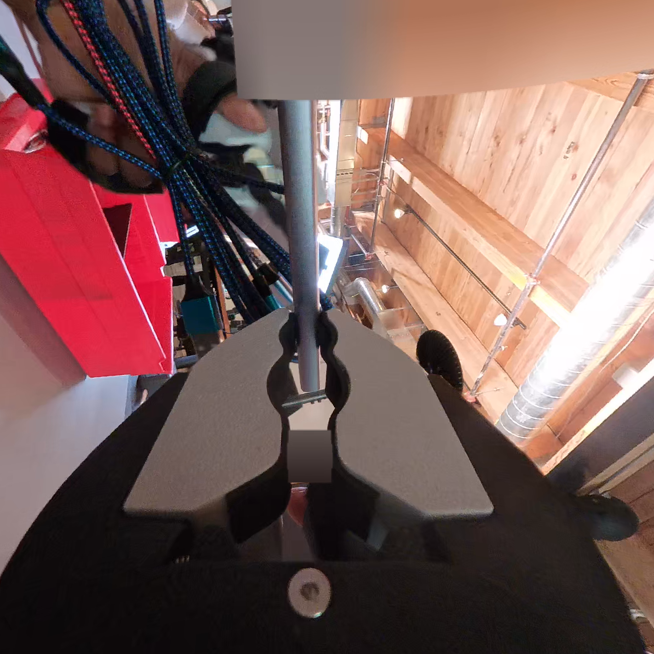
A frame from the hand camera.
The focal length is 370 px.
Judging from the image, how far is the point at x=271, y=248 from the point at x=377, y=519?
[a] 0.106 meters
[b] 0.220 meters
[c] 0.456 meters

a

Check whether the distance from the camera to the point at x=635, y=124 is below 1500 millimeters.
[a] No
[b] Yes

a

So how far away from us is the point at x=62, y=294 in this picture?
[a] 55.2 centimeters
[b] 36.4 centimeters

b

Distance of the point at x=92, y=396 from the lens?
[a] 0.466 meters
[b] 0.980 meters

a

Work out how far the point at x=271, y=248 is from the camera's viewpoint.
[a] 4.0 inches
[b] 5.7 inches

b

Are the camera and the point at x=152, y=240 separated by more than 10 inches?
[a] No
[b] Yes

b

